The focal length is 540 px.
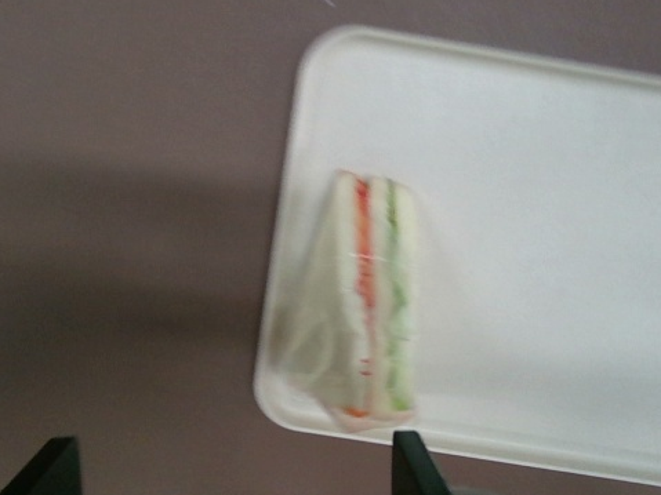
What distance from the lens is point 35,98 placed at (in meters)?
0.333

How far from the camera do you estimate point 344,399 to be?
367 millimetres

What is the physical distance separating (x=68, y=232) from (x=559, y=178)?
1.057 feet

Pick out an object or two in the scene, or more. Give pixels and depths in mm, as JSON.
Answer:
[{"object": "sandwich", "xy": [371, 299], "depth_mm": 354}]

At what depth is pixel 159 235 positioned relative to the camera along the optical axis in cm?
35.2

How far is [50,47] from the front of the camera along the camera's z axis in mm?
327

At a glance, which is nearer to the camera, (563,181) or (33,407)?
(563,181)

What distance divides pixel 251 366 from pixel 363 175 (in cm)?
15.2

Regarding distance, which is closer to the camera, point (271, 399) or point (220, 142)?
point (220, 142)

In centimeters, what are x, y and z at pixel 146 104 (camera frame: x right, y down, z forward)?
(-11.6, -9.0, 33.4)

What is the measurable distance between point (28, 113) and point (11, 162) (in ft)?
0.111

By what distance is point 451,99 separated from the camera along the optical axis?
333mm

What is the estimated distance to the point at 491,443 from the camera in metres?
0.383

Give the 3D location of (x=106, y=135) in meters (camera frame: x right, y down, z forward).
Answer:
(-0.143, -0.071, 0.338)

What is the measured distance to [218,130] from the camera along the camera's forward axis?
1.107 ft

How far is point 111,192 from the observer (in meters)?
0.346

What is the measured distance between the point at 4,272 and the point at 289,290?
0.196 meters
